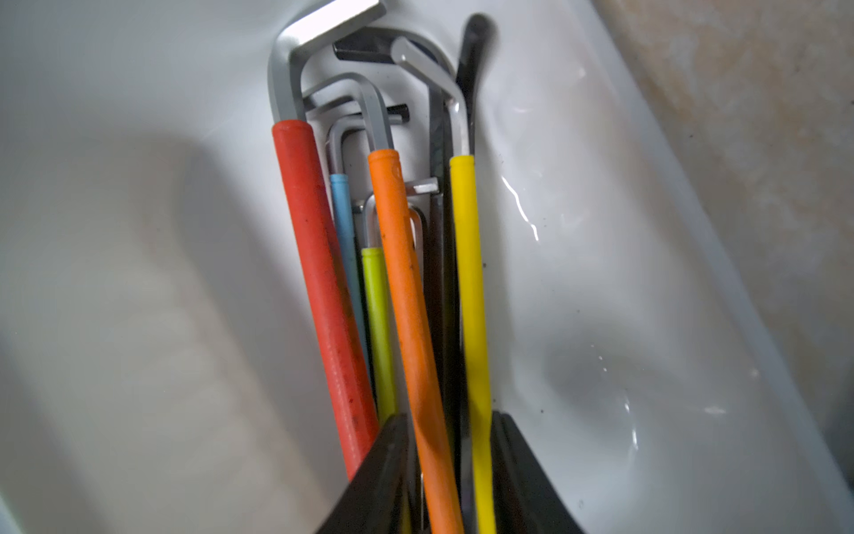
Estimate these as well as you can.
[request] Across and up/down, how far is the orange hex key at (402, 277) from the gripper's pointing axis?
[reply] 1.1 centimeters to the left, then 3.9 centimeters up
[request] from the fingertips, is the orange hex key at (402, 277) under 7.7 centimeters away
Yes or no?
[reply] Yes
